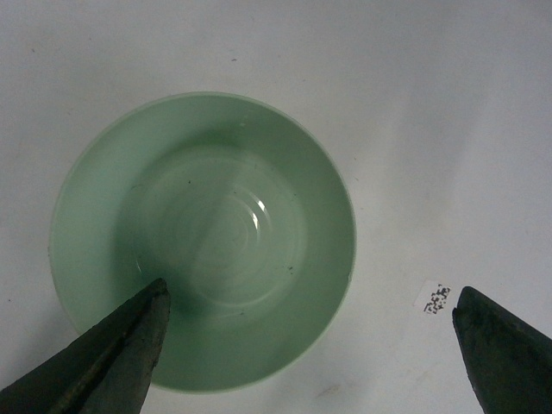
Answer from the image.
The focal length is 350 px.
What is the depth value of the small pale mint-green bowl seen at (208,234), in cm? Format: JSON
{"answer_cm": 17.9}
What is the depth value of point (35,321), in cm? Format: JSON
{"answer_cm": 16.5}
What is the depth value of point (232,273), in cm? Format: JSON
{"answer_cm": 18.1}
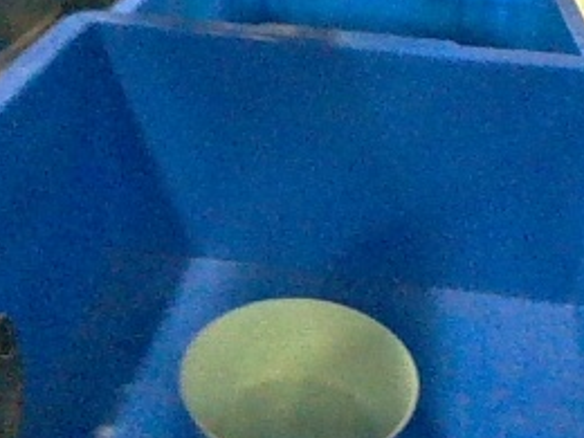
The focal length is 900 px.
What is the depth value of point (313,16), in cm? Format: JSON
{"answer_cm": 94.4}
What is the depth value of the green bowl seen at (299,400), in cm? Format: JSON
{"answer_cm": 50.8}
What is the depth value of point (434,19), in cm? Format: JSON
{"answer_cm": 93.3}
